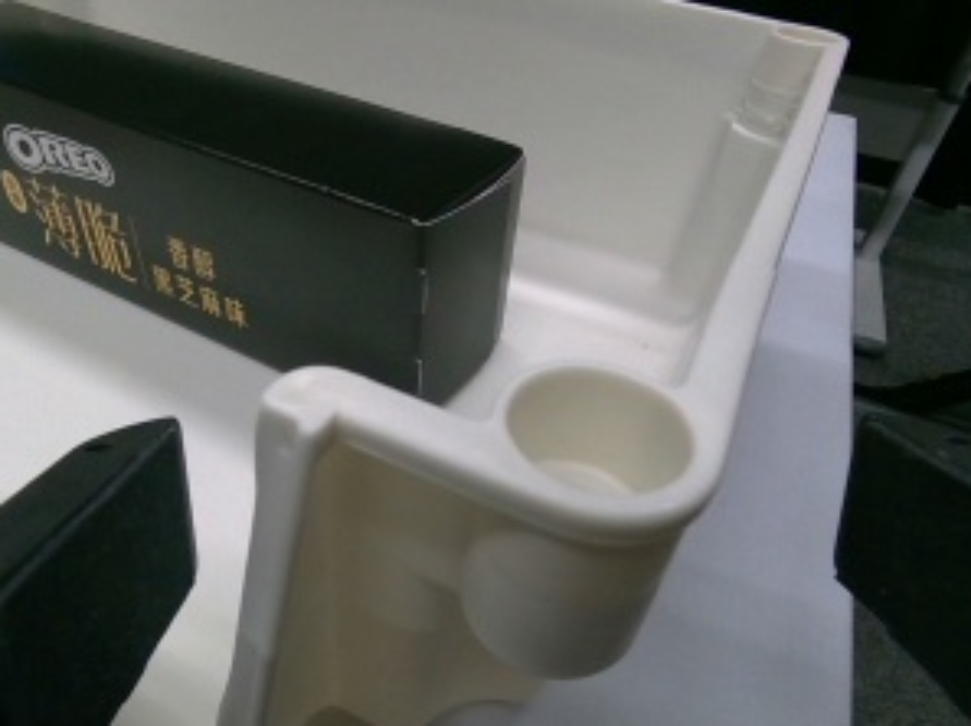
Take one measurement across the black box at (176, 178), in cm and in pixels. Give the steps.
Real size ~ 6.8 cm
Endpoints: (141, 304), (211, 59)
Size in pixels = sqrt((211 - 141)**2 + (304 - 59)**2) = 255 px
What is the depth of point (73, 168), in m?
0.18
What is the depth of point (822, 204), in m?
0.30
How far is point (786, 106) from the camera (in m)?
0.18
